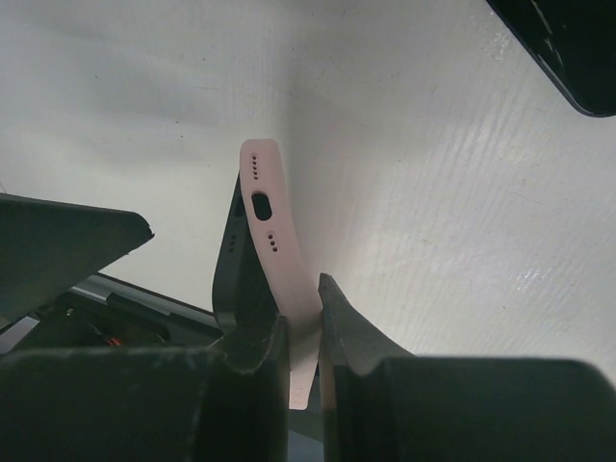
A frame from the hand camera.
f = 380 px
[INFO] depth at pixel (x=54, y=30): 0.18 m
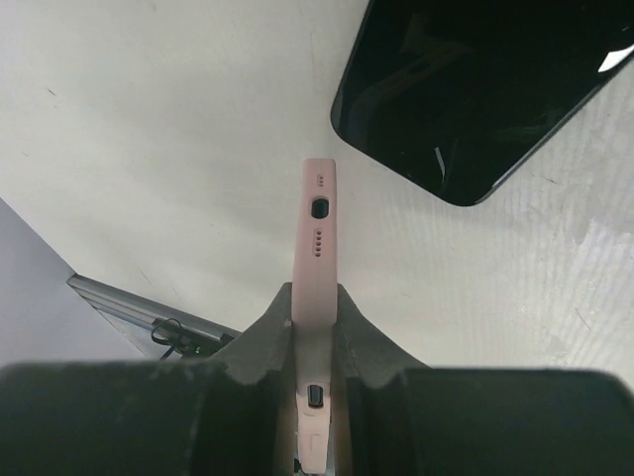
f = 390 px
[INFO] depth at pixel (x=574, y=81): 0.11 m
